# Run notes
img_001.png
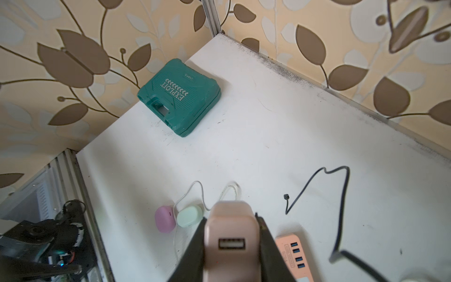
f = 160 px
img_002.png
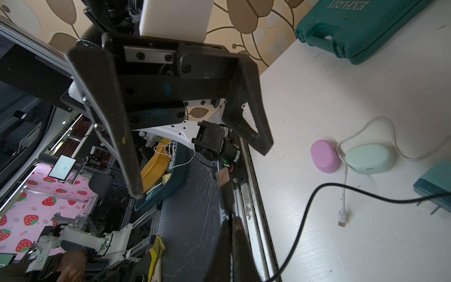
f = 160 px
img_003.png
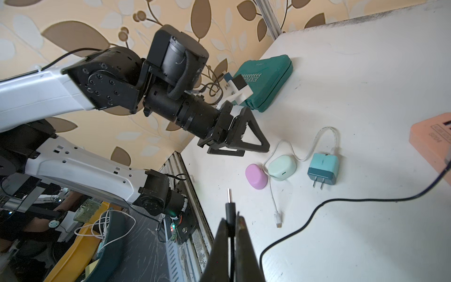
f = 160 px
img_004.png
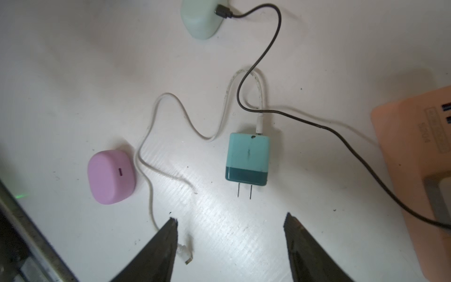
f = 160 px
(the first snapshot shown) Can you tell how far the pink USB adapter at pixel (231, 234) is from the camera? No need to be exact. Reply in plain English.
The pink USB adapter at pixel (231, 234) is at a depth of 7 centimetres.

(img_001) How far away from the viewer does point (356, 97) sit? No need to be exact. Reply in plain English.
The distance from the camera to point (356, 97) is 42 centimetres.

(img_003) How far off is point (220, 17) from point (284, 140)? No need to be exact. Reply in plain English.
The direct distance between point (284, 140) and point (220, 17) works out to 56 centimetres.

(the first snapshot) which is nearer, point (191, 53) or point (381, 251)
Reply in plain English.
Depth-wise, of point (191, 53) and point (381, 251), the nearer is point (381, 251).

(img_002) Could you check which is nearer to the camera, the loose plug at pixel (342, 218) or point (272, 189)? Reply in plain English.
Between the loose plug at pixel (342, 218) and point (272, 189), the one more in the foreground is the loose plug at pixel (342, 218).

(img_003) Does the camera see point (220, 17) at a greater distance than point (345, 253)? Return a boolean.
true

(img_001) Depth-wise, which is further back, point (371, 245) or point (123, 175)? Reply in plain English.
Of point (371, 245) and point (123, 175), the one with the larger depth is point (123, 175).

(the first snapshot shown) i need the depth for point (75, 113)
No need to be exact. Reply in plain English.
Point (75, 113) is at a depth of 53 centimetres.

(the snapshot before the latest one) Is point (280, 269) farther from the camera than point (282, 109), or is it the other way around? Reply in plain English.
Of the pair point (280, 269) and point (282, 109), the one farther out is point (282, 109).

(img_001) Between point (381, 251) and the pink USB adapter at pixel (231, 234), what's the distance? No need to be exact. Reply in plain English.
In the real scene, point (381, 251) and the pink USB adapter at pixel (231, 234) are separated by 39 centimetres, point to point.

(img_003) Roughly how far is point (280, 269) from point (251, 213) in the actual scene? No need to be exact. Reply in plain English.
Point (280, 269) and point (251, 213) are 11 centimetres apart.

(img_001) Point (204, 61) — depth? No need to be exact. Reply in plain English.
The camera depth at point (204, 61) is 63 centimetres.

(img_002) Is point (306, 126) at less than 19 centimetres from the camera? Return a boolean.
false

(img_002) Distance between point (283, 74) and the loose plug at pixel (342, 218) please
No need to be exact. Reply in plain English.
The vector from point (283, 74) to the loose plug at pixel (342, 218) has a length of 40 centimetres.

